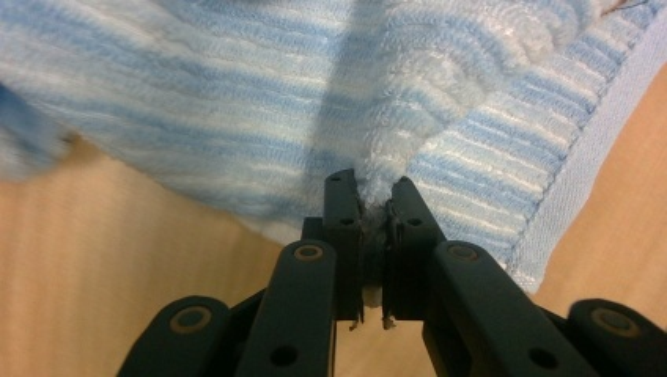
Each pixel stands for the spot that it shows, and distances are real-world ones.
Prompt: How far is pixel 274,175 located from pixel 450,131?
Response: ~2.1 in.

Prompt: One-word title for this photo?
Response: Gripping

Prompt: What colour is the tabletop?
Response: Light brown

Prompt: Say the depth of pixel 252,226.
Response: ~4.2 in.

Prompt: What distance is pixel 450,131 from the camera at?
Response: ~3.9 in.

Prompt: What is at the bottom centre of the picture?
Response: It is a robotic gripper with two jaws.

